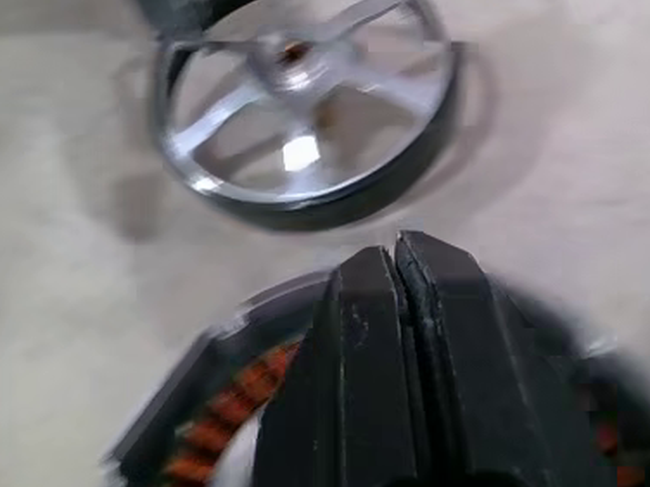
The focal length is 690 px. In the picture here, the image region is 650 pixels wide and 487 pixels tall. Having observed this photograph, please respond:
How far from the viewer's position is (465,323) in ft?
0.238

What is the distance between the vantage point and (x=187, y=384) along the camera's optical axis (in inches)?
4.97

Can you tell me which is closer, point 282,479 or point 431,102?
point 282,479

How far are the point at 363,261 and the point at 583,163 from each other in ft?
0.371

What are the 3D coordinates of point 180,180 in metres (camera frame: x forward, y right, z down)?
(0.195, -0.041, -0.018)

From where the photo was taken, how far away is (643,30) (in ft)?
0.696

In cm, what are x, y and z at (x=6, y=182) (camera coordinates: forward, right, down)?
(20.5, -9.6, -1.8)

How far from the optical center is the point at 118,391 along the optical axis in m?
0.157

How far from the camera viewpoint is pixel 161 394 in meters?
0.124

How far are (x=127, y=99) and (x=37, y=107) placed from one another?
0.103 feet

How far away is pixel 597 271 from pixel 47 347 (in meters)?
0.132

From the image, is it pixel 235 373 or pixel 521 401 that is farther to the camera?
pixel 235 373

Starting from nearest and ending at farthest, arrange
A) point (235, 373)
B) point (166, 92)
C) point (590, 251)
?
point (235, 373)
point (590, 251)
point (166, 92)

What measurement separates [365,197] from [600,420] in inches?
2.97

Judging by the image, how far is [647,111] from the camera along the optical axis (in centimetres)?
19.0

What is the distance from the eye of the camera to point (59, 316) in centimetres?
17.2

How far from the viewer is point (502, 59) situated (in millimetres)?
212

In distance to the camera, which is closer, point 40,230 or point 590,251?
point 590,251

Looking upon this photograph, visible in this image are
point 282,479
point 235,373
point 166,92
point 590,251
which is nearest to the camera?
point 282,479

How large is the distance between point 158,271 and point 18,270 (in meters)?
0.040

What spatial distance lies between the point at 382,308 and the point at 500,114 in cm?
13.7

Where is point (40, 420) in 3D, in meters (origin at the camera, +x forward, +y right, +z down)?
(0.155, -0.064, 0.040)

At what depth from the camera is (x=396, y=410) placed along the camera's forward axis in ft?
0.205
